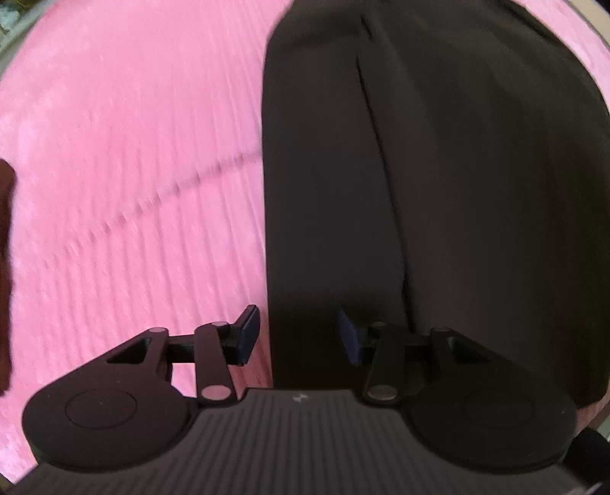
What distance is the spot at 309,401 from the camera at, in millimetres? approximately 61 millimetres
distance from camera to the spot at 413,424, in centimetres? approximately 5.0 centimetres
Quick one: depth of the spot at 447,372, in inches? approximately 2.6 inches
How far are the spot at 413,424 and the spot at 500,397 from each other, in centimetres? approximately 2.6 centimetres
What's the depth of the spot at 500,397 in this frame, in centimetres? approximately 5.2 centimetres
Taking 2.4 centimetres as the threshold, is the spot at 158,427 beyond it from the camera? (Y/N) Y
